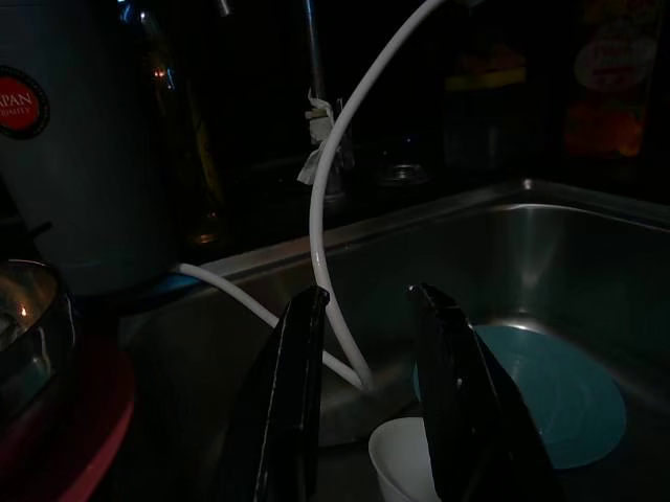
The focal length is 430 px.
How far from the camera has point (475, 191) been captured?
546mm

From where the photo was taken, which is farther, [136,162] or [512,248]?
[512,248]

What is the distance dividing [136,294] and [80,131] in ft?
0.501

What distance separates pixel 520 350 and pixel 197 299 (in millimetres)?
392

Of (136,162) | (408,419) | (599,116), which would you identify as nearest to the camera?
(136,162)

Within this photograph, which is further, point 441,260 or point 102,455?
point 441,260

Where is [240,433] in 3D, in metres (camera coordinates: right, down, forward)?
(-0.015, 0.028, 0.067)

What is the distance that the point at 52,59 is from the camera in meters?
0.296

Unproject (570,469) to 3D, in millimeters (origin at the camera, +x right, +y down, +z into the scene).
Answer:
(217, 206, 402)

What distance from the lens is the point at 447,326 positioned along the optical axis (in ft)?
0.270

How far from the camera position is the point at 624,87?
51.1cm

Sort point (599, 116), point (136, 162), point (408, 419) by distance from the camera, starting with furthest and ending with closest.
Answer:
1. point (599, 116)
2. point (408, 419)
3. point (136, 162)

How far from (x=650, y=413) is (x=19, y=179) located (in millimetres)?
606

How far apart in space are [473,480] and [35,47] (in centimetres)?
35.4

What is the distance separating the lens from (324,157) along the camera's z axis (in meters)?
0.360

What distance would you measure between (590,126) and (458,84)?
0.172m

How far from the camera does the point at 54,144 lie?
0.312 metres

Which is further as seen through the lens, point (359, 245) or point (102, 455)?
point (359, 245)

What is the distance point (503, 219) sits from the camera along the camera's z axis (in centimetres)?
53.6

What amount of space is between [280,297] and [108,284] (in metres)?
0.160

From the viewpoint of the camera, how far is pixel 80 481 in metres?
0.192

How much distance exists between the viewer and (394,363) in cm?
52.4

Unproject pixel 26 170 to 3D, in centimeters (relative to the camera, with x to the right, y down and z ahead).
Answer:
(-22.4, -5.5, 31.8)
